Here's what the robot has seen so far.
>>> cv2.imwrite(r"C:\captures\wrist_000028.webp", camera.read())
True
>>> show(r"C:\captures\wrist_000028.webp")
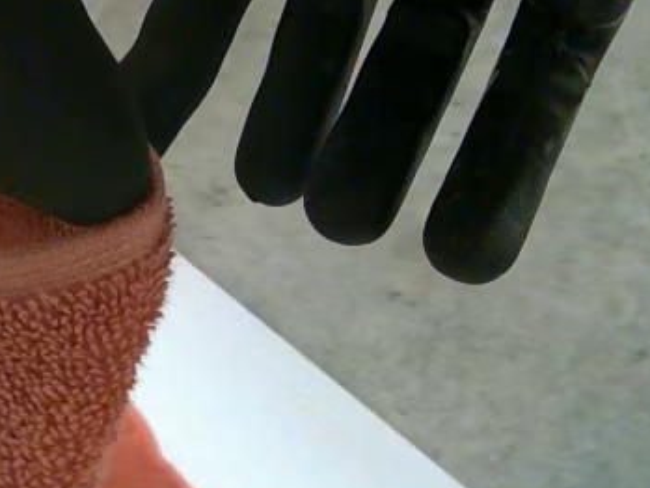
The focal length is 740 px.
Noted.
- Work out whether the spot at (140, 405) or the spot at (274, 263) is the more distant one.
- The spot at (274, 263)
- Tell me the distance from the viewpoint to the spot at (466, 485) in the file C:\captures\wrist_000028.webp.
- 74.7 cm
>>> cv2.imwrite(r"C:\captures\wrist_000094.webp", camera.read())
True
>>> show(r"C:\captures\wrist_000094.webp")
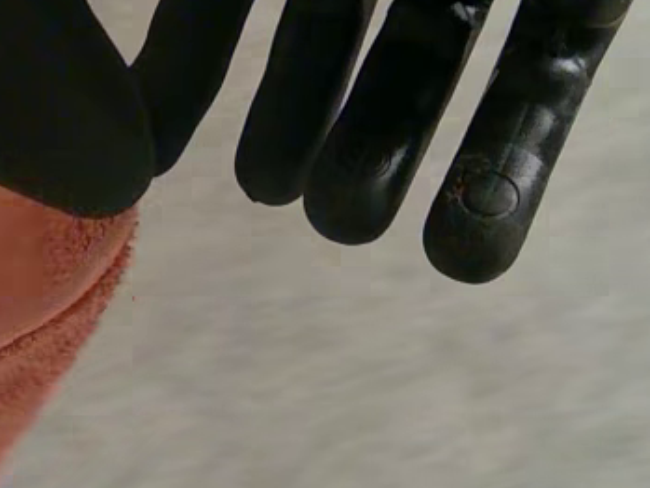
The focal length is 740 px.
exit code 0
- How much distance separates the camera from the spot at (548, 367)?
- 63.7 cm
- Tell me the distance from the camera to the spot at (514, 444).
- 62.5 cm
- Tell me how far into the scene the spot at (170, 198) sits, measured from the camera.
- 60.2 cm
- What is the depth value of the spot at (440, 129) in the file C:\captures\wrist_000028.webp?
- 70.2 cm
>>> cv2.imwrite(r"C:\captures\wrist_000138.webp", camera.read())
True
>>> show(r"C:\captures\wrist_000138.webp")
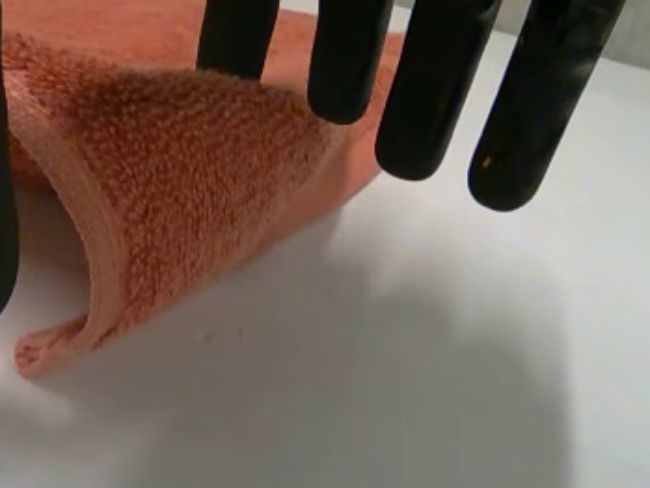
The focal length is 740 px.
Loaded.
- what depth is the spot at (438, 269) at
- 28.7 cm
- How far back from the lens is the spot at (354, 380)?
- 22.7 cm
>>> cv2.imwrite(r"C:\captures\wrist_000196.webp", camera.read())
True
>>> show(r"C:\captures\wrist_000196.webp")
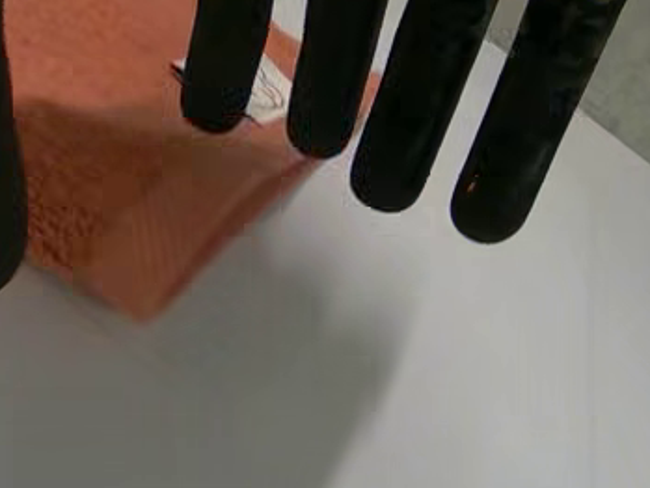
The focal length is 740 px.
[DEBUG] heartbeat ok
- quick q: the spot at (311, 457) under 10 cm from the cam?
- No
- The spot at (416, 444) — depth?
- 21.0 cm
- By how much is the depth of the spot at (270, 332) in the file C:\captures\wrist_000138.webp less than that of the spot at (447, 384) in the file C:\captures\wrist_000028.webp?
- 50.0 cm
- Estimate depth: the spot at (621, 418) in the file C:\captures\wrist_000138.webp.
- 24.0 cm
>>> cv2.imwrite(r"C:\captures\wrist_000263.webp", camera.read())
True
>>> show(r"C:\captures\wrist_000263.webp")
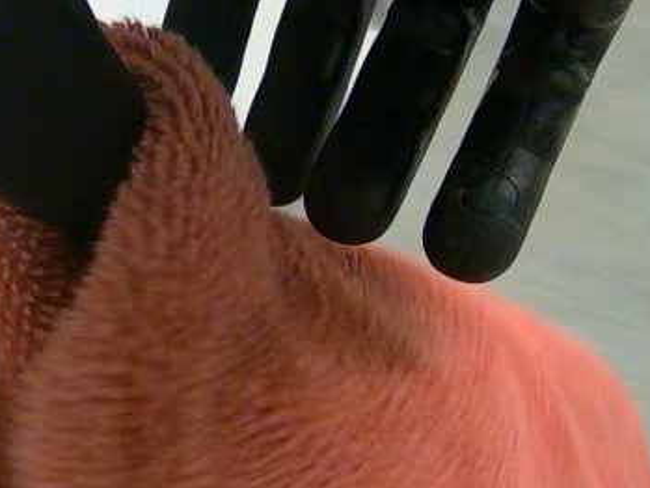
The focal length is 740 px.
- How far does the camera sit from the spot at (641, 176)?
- 66.7 cm
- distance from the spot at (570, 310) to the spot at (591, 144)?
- 15.8 cm
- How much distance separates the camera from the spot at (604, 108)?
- 70.7 cm
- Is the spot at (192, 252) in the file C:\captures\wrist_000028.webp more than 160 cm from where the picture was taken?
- No
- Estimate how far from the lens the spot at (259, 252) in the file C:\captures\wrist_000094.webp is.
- 61.1 cm
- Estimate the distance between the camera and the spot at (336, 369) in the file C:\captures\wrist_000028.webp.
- 74.7 cm
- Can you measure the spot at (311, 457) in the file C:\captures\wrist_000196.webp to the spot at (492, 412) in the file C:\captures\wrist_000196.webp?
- 7.9 cm
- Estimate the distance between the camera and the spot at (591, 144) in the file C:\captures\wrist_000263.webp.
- 70.1 cm
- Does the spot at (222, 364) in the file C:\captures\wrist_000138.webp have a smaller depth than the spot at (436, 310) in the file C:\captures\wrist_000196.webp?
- Yes
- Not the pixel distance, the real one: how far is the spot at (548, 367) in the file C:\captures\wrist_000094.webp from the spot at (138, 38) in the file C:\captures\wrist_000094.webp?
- 44.4 cm
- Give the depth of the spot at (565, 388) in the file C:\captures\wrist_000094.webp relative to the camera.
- 63.7 cm
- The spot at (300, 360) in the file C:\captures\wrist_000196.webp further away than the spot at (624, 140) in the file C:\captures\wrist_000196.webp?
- No
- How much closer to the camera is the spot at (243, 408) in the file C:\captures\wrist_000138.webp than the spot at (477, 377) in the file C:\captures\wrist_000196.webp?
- 4.1 cm
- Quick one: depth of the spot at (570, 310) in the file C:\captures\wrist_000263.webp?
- 65.6 cm
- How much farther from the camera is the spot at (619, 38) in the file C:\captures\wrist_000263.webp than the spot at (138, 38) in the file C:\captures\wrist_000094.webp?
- 11.2 cm
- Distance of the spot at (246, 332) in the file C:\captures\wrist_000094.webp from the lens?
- 60.1 cm
